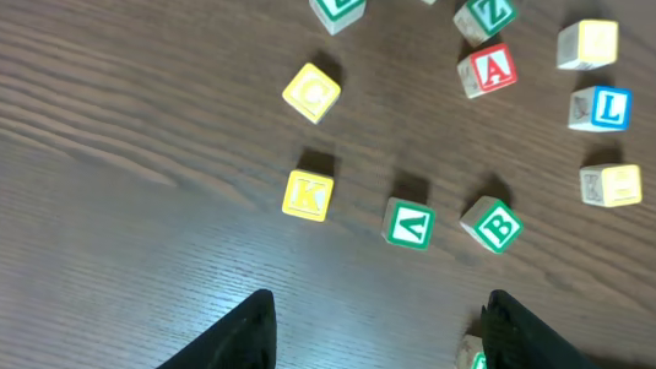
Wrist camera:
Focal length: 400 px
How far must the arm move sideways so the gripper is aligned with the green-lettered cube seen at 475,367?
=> My estimate is 2.9 inches to the right.
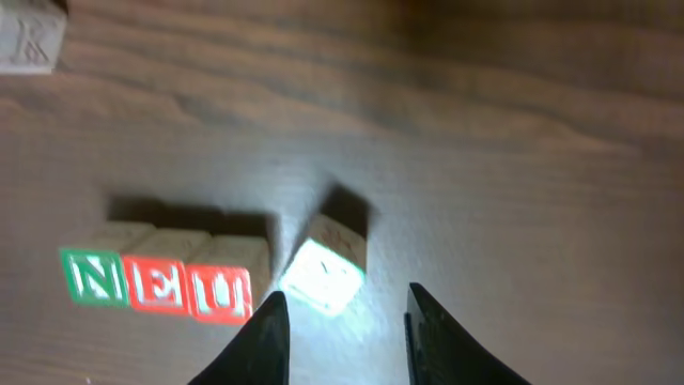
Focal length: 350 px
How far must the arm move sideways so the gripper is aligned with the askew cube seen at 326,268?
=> My estimate is 0.2 inches to the left.
